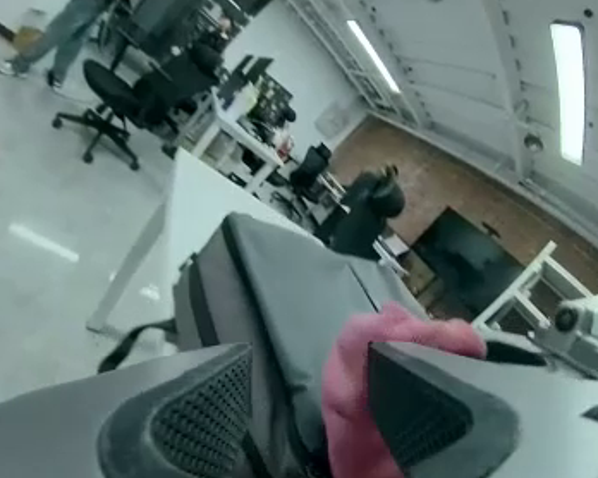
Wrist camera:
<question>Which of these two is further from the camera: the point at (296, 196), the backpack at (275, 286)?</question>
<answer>I'd go with the point at (296, 196).</answer>
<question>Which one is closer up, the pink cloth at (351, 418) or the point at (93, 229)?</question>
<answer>The pink cloth at (351, 418) is closest.</answer>
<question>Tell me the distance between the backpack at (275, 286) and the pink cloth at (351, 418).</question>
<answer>Straight line: 14.5 cm.</answer>
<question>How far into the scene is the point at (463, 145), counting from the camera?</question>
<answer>351.1 cm from the camera.</answer>
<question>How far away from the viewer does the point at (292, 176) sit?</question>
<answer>398.9 cm from the camera.</answer>
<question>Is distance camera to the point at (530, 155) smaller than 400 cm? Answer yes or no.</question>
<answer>yes</answer>
